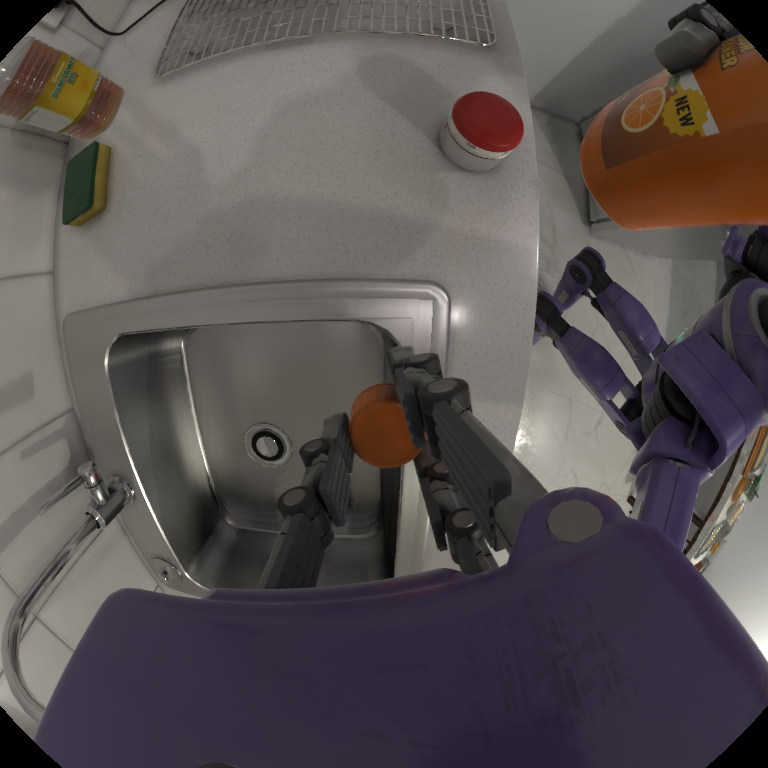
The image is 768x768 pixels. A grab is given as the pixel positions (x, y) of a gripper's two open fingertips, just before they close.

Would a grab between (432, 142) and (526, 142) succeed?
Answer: Yes

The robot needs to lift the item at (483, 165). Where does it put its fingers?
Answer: [[438, 107], [518, 160]]

